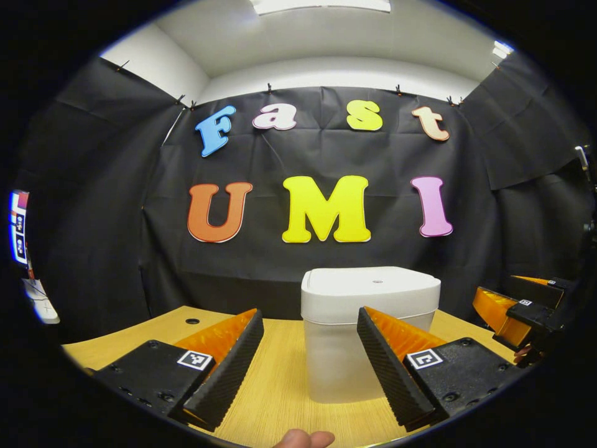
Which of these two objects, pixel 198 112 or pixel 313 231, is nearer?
pixel 313 231

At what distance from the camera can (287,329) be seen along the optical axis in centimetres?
57.8

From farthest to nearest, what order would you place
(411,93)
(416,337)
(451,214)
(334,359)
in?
(411,93)
(451,214)
(334,359)
(416,337)

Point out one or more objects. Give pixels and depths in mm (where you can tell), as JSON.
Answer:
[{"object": "wooden desk", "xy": [279, 386]}, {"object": "black cloth wall", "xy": [316, 249], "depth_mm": 761}, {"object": "white desktop bin", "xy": [354, 336]}]

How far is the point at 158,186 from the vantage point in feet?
2.563

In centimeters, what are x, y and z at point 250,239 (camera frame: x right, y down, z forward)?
(-19.5, 6.9, 78.2)

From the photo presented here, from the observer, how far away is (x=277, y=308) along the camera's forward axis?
0.696m

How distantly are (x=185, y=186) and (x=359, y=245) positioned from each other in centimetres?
86.2

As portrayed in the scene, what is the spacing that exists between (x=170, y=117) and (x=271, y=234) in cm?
99.8

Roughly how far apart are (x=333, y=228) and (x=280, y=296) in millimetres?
364

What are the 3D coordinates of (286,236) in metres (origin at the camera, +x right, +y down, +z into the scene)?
(-0.048, 0.057, 0.777)

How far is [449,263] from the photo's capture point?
0.647 meters

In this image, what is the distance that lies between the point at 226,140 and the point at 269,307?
89.5 centimetres

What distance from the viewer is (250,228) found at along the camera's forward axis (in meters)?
0.795

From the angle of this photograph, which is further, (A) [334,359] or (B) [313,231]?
(B) [313,231]

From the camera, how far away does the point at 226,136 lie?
0.880m

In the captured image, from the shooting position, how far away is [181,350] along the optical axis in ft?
0.215

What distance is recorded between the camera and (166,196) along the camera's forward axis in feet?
2.583
